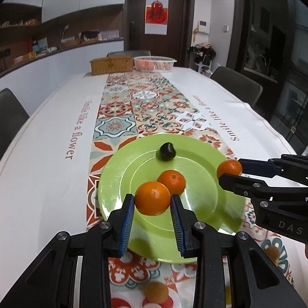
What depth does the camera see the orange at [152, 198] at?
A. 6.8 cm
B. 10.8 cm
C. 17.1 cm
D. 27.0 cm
B. 10.8 cm
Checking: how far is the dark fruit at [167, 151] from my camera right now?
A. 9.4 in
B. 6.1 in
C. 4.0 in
A. 9.4 in
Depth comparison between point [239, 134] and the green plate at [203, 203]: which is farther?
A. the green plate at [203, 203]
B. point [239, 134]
B. point [239, 134]
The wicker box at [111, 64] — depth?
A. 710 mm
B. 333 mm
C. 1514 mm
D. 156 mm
A. 710 mm
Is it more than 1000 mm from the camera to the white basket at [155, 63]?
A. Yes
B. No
B. No
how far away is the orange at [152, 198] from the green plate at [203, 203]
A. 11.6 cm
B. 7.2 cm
A. 11.6 cm
